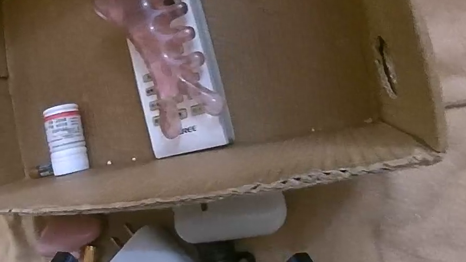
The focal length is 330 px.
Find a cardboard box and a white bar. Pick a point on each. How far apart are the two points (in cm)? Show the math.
Cardboard box: at (241, 186), depth ≈ 9.6 cm
White bar: at (231, 221), depth ≈ 15.6 cm
Offset in the image plane ≈ 2.0 cm
Depth offset = 15.6 - 9.6 = 6.0 cm
Straight-line distance = √(offset in the image plane² + depth offset²) = √(2.0² + 6.0²) = 6.3 cm
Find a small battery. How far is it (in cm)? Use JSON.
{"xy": [40, 169], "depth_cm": 25.2}
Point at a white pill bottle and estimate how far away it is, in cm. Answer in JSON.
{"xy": [65, 138], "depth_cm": 21.3}
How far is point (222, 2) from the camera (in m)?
0.175
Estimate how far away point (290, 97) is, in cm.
16.7
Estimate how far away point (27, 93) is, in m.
0.255
